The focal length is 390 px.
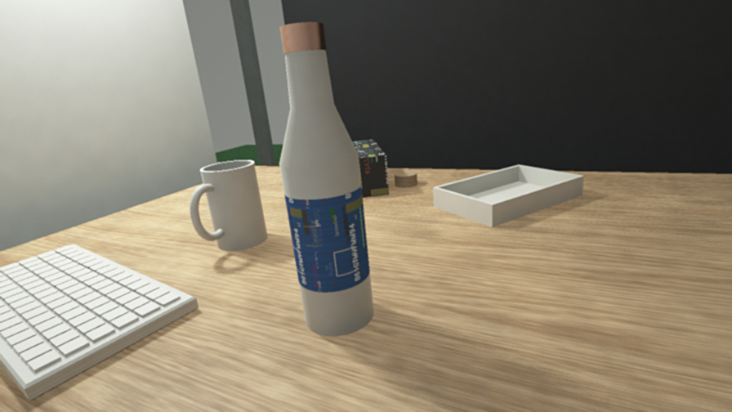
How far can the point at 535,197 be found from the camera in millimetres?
521

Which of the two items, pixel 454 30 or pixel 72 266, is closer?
pixel 72 266

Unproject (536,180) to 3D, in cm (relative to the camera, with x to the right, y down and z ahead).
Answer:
(27.8, -4.2, 63.2)

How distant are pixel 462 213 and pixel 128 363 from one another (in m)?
0.410

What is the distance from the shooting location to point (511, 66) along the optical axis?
90.3 cm

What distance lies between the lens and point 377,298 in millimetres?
357

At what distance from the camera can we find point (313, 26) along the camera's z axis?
0.841 feet

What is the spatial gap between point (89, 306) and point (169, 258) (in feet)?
0.448

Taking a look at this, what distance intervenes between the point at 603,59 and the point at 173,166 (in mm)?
1034

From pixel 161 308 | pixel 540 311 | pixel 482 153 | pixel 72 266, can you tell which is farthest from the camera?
pixel 482 153

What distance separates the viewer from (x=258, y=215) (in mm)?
504

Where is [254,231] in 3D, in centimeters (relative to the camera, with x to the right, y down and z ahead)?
(-14.4, 3.3, 50.0)

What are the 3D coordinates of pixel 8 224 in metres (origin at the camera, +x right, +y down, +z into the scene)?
(-0.650, 0.033, 0.704)

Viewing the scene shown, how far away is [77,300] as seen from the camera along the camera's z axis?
1.223ft

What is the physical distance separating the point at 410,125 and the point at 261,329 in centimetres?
82.6

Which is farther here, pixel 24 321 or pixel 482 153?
pixel 482 153

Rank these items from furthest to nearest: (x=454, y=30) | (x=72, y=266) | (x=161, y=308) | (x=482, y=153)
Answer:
(x=482, y=153) > (x=454, y=30) > (x=72, y=266) > (x=161, y=308)

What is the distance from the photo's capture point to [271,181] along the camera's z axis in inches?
33.28

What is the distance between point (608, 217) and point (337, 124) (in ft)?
1.296

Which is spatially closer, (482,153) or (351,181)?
(351,181)

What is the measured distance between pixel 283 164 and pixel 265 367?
148mm

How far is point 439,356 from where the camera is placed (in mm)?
277

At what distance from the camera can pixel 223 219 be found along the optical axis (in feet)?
1.584
